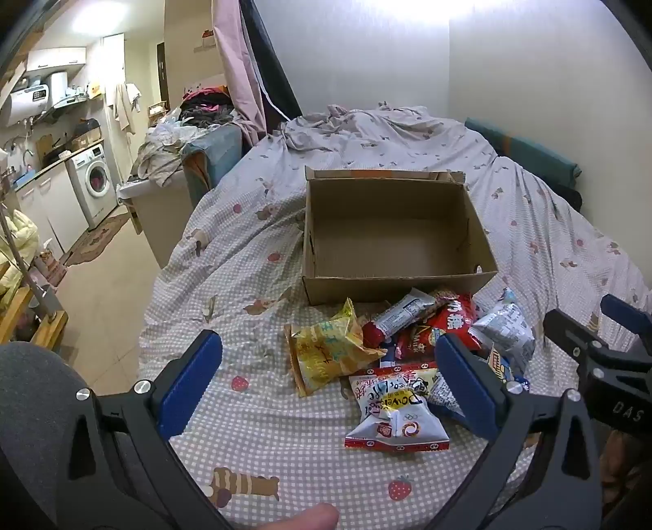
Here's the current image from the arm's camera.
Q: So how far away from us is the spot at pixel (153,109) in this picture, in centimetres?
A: Its depth is about 233 cm.
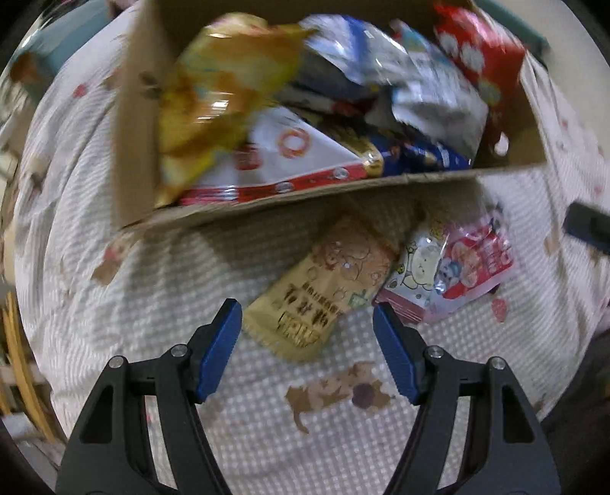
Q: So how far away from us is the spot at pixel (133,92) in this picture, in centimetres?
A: Its depth is about 8 cm.
